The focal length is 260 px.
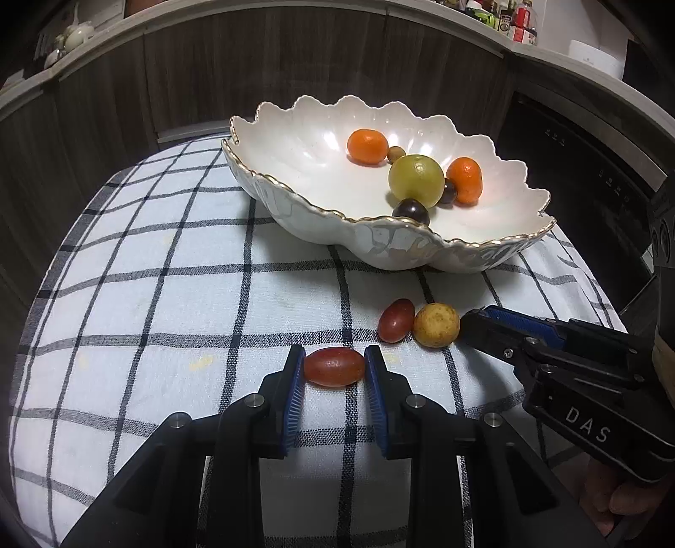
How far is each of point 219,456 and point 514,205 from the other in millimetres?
269

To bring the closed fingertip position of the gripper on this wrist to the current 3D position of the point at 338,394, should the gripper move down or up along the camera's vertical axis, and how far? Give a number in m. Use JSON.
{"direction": "down", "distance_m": 0.018}

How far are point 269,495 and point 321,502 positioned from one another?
2.3 cm

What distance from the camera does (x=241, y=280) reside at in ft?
0.515

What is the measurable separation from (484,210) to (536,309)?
0.109 meters

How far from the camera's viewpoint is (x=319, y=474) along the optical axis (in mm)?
93

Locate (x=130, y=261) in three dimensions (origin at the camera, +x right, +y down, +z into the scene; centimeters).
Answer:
(-15.7, -2.0, 15.4)

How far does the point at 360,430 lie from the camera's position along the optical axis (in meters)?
0.109

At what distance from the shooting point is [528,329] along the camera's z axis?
4.66 inches

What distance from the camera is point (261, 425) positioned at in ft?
0.230

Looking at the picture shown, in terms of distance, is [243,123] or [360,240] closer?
[360,240]

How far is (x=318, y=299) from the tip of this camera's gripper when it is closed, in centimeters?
3.8

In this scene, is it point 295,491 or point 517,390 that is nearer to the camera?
point 295,491

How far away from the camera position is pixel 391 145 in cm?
28.2

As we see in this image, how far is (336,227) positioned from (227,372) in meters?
0.091

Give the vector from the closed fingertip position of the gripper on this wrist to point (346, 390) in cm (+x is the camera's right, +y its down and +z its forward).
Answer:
(0.7, 1.7, -0.9)

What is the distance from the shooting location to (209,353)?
12.5cm

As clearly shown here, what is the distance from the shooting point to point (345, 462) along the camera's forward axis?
0.098 m

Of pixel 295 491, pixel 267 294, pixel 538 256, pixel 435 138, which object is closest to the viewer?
pixel 295 491

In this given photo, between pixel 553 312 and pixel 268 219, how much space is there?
0.251 meters

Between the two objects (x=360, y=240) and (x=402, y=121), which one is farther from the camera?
(x=402, y=121)

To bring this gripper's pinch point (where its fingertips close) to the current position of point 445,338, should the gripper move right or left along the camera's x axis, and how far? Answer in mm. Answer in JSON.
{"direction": "right", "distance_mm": 61}

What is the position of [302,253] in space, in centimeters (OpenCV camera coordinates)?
(-2.2, -2.3, 17.7)

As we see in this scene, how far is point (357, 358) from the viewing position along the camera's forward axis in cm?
12.1

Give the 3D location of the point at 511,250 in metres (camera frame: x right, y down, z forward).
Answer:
(0.092, -0.019, 0.112)

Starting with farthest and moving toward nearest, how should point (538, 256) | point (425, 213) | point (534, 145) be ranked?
point (534, 145)
point (538, 256)
point (425, 213)

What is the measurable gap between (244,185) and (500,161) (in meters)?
0.260
